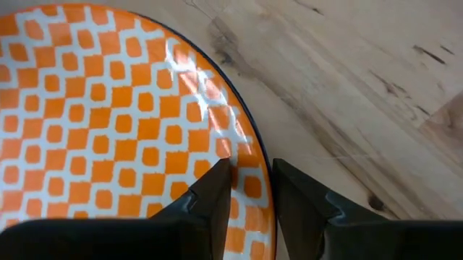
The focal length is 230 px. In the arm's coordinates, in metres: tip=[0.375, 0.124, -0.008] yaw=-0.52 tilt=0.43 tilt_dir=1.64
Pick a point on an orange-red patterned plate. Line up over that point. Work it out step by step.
Orange-red patterned plate: at (124, 114)
Going straight down, the gripper lands at: (253, 168)
Offset right in the image ~ -0.068 m
Offset up in the image ~ 0.026 m
Image right, in the arm's axes = (cos(yaw), sin(yaw)) = (cos(-0.52), sin(-0.52)) = (0.868, -0.497)
Image up, in the arm's axes = (-sin(yaw), cos(yaw)) = (0.497, 0.868)
Move = offset right * image right + offset up * image up = -0.068 * (0.868, -0.497) + 0.026 * (0.497, 0.868) = (-0.046, 0.056) m
Goal = tip + move = (0.375, 0.124) + (-0.046, 0.056) = (0.329, 0.180) m
Distance to move = sqrt((-0.046)**2 + 0.056**2) = 0.072 m
Lined up to begin with (within 0.02 m)? 0.072 >= 0.02, so no
